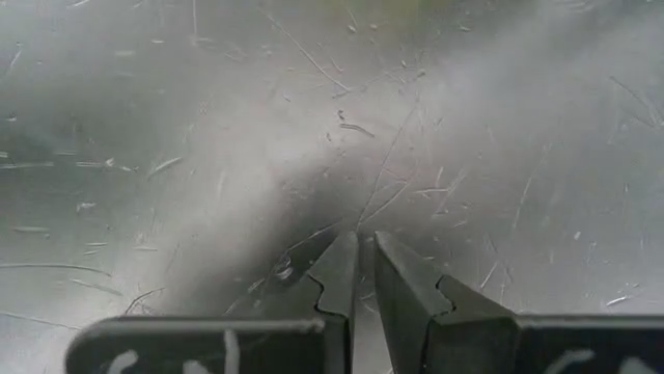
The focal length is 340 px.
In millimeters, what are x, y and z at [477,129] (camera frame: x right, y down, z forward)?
(59, -25, 138)

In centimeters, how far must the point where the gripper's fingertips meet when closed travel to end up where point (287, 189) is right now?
4.1

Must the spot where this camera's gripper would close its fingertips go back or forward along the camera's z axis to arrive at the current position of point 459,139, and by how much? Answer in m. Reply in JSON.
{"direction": "forward", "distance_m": 0.028}

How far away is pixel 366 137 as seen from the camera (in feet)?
0.441

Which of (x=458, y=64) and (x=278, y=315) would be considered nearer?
(x=278, y=315)

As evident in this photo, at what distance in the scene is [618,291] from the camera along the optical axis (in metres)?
0.141

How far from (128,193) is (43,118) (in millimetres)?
42

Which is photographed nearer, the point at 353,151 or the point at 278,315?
the point at 278,315

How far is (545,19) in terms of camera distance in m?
0.142

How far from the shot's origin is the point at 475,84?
13.9cm

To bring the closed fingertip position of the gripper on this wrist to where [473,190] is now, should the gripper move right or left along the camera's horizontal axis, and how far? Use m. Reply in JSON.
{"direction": "right", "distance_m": 0.047}

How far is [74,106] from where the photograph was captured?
12.5cm

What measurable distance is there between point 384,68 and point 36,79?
0.435ft

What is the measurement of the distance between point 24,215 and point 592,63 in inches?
9.29

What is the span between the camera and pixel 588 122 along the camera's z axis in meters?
0.143

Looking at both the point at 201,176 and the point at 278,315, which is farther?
the point at 201,176

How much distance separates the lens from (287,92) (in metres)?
0.132

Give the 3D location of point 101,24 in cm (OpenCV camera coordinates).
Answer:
(-8.9, -6.3, 12.7)

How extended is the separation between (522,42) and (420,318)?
0.133m

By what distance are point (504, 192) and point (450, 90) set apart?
0.156 feet

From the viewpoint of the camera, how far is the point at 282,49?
0.133m

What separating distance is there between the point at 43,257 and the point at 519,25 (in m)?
0.210

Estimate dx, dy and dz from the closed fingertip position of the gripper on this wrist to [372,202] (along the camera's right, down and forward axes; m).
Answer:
(0.005, -0.014, 0.024)

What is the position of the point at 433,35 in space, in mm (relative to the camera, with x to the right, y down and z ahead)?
(41, -64, 138)

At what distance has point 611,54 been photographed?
14.4 cm
